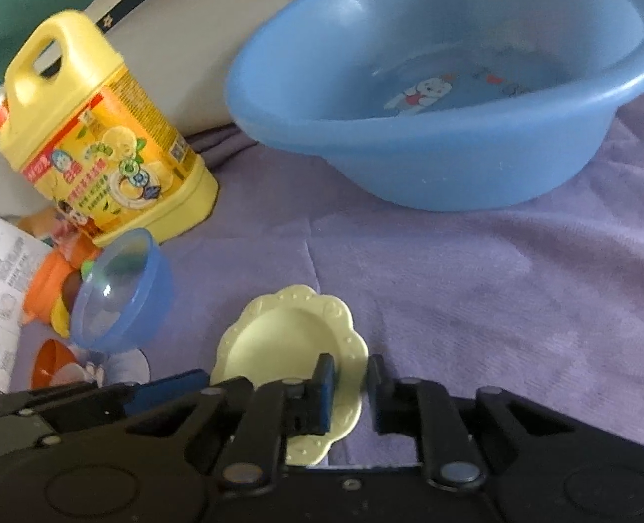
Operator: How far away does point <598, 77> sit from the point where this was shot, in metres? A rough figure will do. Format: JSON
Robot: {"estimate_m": 0.08}
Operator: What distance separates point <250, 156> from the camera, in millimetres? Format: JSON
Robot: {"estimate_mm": 329}
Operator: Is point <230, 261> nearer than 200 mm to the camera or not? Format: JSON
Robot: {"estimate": false}
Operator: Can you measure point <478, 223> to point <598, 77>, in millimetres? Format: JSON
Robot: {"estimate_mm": 106}
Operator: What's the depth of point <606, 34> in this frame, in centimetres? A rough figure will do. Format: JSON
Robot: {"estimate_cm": 15}
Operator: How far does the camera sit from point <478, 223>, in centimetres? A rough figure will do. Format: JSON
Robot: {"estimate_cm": 18}
